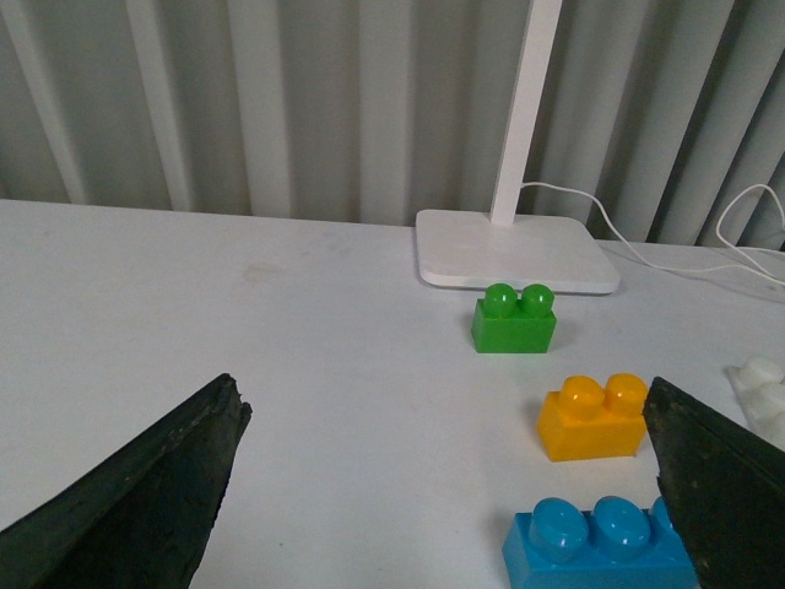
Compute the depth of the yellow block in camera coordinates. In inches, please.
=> It's roughly 12.6 in from the lens.
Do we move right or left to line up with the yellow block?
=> My answer: right.
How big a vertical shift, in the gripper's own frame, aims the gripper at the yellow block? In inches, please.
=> Should be 6.3 in down.
